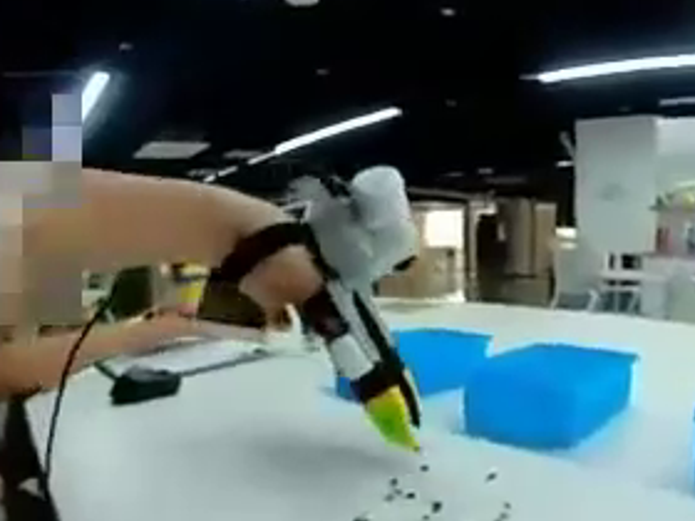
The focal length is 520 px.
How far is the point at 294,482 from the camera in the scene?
1.170 feet

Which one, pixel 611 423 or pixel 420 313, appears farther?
pixel 420 313

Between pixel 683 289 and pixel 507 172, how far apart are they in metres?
2.09

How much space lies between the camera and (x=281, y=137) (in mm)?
5338

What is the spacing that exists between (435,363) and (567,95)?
4.46 m

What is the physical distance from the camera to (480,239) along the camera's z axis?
14.585 ft

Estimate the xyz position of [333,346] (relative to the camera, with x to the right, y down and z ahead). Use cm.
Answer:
(-1.0, 6.0, 37.2)

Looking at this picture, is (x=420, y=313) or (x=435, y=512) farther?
(x=420, y=313)

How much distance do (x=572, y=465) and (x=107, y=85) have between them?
15.533 ft

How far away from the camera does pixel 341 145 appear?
5.22 m

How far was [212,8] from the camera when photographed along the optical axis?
317.0 cm

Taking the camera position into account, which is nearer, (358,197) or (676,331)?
(358,197)

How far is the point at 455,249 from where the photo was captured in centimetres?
451.4

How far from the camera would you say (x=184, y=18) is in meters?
3.25

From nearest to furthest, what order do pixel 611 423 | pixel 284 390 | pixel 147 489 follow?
pixel 147 489
pixel 611 423
pixel 284 390

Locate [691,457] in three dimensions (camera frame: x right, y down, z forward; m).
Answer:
(0.261, 0.145, 0.317)

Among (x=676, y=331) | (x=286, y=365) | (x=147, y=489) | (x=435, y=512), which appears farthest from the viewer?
(x=676, y=331)

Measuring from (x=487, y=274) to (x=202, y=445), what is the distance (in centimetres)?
417.2

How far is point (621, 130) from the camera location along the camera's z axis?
162.56 inches

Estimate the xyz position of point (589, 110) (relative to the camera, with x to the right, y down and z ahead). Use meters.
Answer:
(2.085, -1.477, 4.321)

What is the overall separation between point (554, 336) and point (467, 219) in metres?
3.73

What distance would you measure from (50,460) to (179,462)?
0.16 m

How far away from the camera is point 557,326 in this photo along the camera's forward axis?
0.98 meters
